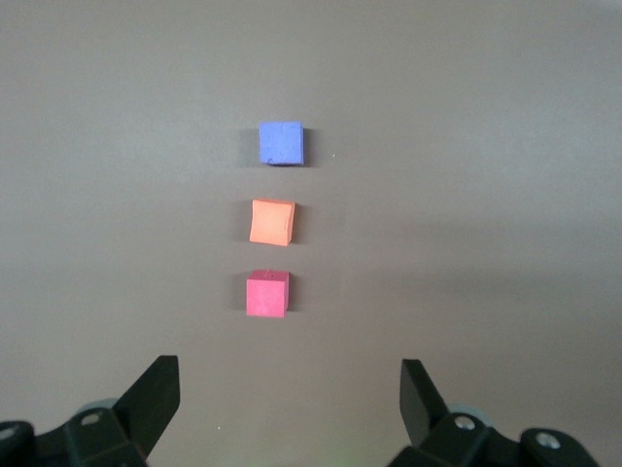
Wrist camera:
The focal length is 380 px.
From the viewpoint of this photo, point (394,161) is 605 millimeters away.
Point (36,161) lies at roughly 628 millimeters from the camera.
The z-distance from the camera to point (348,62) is 584 millimeters.
